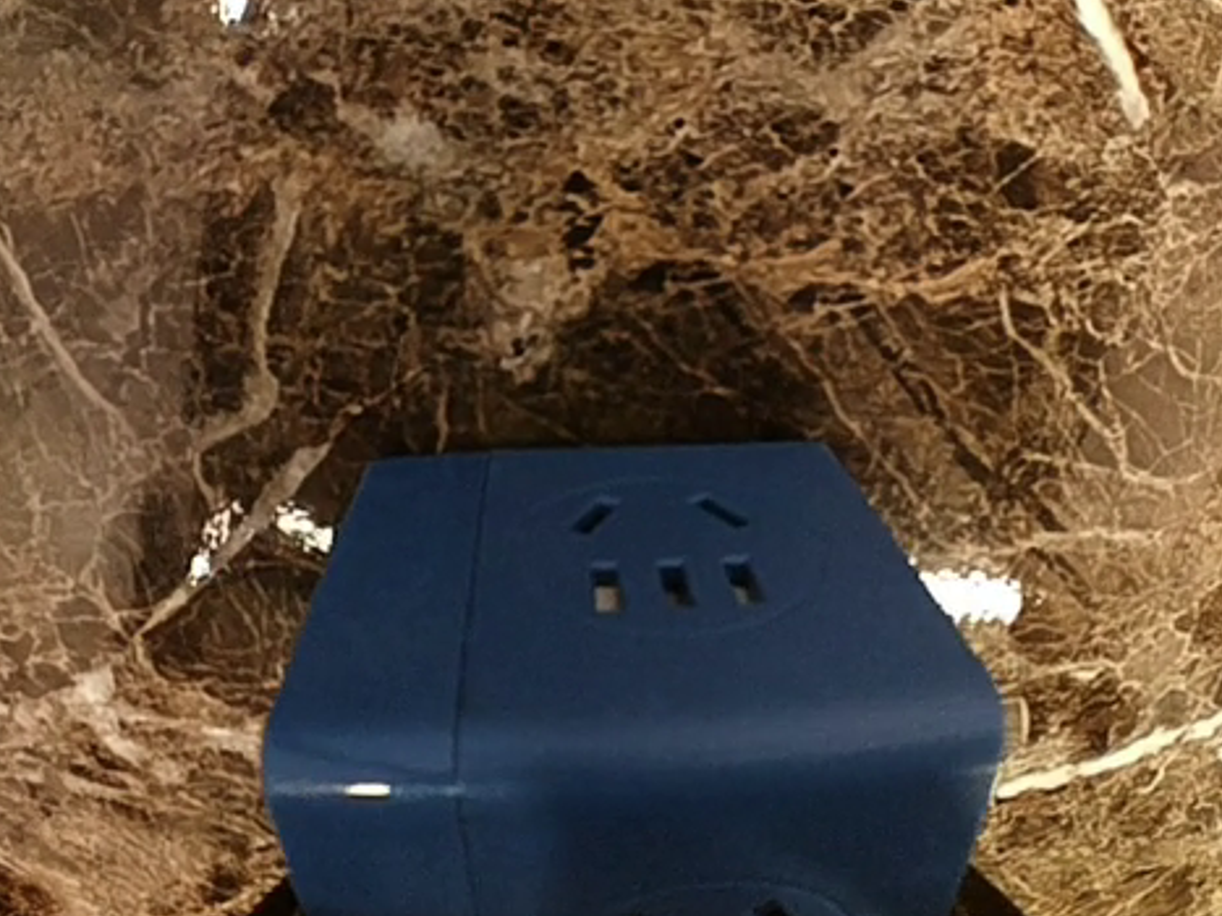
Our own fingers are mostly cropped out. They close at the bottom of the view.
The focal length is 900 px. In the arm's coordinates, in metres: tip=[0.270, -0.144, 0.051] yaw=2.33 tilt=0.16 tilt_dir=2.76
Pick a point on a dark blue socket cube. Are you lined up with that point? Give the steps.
Dark blue socket cube: at (629, 781)
Where the gripper would land: (640, 890)
Gap right in the image ≈ -0.004 m
Gap up in the image ≈ 0.035 m
Image right, in the arm's axes = (cos(yaw), sin(yaw)) = (cos(2.33), sin(2.33)) = (-0.688, 0.725)
Image up, in the arm's axes = (-sin(yaw), cos(yaw)) = (-0.725, -0.688)
Move = gap right × image right + gap up × image up = -0.004 × (-0.688, 0.725) + 0.035 × (-0.725, -0.688) = (-0.023, -0.027) m
Goal = tip + move = (0.270, -0.144) + (-0.023, -0.027) = (0.247, -0.171) m
Length of the move = √((-0.023)² + (-0.027)²) = 0.035 m
Lined up (within 0.02 m)? 0.035 ≥ 0.02, so no
